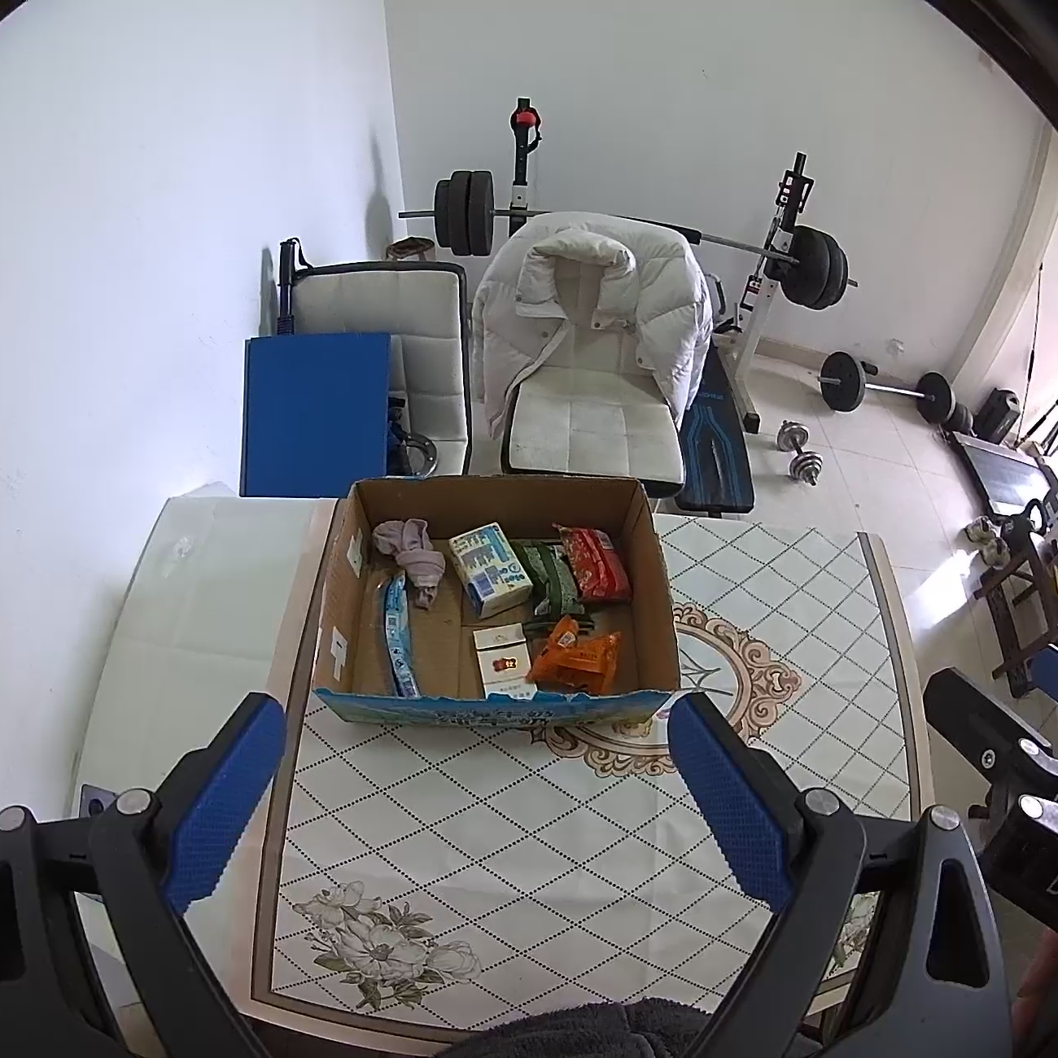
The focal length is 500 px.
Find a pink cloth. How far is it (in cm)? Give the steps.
Pixel: (404, 541)
Edge pixels: (391, 521), (437, 587)
Size in the image = sqrt((437 - 391)**2 + (587 - 521)**2) = 80 px
True size ~ 9.9 cm
Distance from the camera = focal length * true size / size in the image = 500 * 9.9 / 80 = 61.9 cm
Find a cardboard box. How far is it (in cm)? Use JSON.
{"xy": [350, 677], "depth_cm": 52.8}
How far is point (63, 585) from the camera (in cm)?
48.6
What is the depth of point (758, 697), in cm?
51.7
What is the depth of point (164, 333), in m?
0.623
